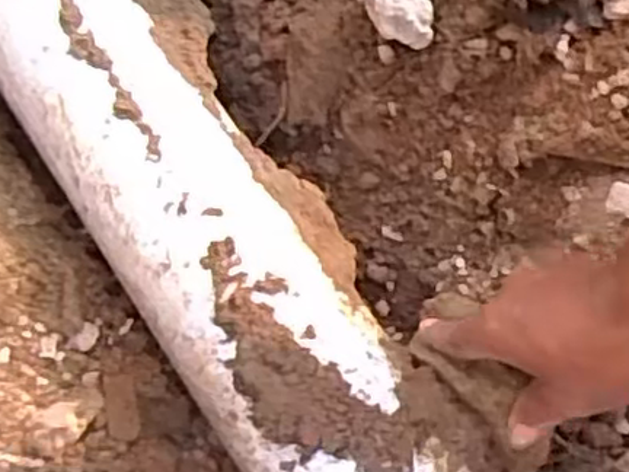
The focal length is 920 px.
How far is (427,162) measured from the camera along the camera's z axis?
61.9cm

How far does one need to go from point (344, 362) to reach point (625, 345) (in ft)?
0.507

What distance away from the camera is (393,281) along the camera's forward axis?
25.64 inches

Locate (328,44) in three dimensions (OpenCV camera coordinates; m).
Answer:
(0.009, -0.130, 0.621)

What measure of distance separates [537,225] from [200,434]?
10.18 inches

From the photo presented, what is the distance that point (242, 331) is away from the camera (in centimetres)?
50.0

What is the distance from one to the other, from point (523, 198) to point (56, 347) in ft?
1.016

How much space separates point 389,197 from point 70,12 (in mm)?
242

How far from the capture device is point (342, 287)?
1.770ft

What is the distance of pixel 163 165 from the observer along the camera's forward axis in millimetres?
536

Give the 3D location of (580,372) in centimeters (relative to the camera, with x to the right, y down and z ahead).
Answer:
(12.8, 6.6, 44.2)

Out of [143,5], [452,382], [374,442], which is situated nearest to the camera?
[374,442]

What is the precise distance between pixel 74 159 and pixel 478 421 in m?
0.281

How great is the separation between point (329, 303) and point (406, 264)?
0.132 m

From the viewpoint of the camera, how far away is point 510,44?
571 millimetres

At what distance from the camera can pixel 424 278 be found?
2.077 ft

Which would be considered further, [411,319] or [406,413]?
[411,319]

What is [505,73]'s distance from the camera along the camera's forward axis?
58.0 cm

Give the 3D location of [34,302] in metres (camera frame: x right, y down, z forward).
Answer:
(-0.175, 0.041, 0.586)

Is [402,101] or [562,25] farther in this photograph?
[402,101]

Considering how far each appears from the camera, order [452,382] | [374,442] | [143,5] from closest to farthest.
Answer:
[374,442], [452,382], [143,5]

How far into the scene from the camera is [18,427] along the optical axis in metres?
0.568
